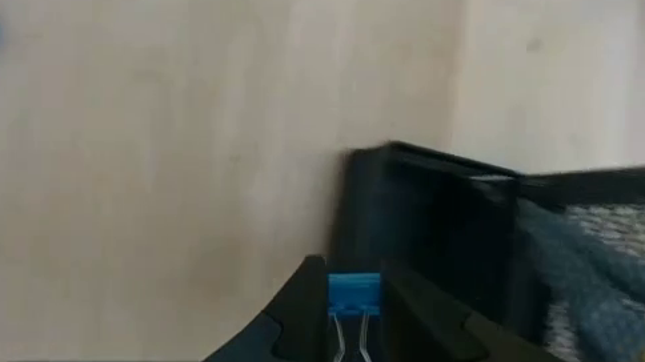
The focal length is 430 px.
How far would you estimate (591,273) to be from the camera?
0.14 m

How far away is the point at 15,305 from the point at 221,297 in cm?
6.6

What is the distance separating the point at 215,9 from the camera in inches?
6.12

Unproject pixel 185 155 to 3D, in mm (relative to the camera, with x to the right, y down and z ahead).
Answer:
(-48, -9, 150)

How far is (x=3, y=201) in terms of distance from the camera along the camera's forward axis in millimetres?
133

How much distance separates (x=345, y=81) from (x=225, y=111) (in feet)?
0.16

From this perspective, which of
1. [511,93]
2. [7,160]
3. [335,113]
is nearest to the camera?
[7,160]

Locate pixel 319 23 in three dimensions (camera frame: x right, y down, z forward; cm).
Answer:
(-0.1, -6.0, 16.7)

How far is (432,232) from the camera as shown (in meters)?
0.17

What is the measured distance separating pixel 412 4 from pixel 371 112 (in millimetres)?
48

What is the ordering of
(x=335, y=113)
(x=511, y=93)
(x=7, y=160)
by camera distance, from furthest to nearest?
1. (x=511, y=93)
2. (x=335, y=113)
3. (x=7, y=160)

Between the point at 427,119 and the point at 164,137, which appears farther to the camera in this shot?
the point at 427,119

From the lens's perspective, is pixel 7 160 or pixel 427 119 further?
pixel 427 119

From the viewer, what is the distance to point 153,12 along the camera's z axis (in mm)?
149

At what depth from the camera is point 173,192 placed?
14.9 centimetres

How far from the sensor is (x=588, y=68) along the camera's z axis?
8.04 inches

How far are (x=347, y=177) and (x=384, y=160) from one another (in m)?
0.02

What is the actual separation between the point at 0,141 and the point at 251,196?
8.2cm

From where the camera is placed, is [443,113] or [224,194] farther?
[443,113]

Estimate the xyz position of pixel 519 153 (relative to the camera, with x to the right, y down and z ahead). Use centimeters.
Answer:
(8.6, -1.2, 19.2)

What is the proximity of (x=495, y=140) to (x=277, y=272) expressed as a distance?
108 mm

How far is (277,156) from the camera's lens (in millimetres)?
160

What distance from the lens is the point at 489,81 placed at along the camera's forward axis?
18.8 centimetres
